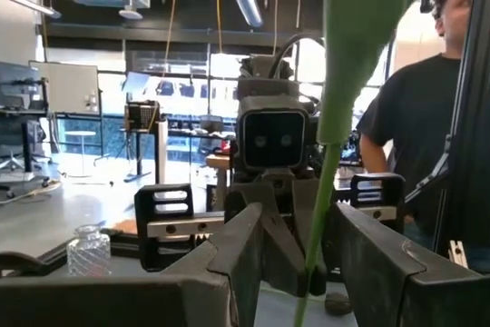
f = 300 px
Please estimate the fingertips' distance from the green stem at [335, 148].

3.3 centimetres

